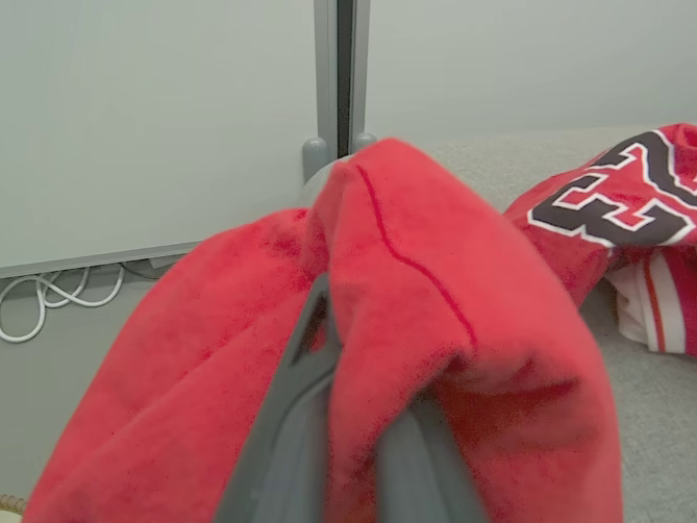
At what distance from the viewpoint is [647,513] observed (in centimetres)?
20.8

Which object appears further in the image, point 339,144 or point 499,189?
point 339,144

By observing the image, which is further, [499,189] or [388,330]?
[499,189]

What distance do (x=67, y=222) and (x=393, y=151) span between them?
31.63 inches

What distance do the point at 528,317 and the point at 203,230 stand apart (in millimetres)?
803

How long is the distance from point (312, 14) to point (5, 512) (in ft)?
2.088

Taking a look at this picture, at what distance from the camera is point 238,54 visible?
0.679 m

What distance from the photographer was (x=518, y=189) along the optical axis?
0.406m

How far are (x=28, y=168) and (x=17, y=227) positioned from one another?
4.13 inches

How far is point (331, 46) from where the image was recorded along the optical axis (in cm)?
70.1

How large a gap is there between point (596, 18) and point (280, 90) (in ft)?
1.587

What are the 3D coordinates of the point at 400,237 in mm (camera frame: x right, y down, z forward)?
(8, -4, 77)

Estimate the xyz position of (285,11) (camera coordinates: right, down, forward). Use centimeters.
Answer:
(-8.2, -32.4, 65.9)

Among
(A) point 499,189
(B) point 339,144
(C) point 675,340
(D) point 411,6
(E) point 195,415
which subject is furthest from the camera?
(B) point 339,144

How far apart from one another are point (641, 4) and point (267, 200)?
0.644 metres

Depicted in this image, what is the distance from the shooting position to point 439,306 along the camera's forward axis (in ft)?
0.221

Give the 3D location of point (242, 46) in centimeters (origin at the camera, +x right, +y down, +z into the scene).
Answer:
(-14.1, -28.4, 67.3)

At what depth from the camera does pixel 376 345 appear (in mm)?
68

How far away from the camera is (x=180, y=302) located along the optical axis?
0.117 meters

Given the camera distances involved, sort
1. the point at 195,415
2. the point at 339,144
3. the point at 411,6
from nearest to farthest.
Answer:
the point at 195,415 → the point at 411,6 → the point at 339,144

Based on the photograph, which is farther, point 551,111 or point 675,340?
point 551,111

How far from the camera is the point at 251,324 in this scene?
0.103 metres

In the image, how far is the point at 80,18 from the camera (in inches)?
23.99
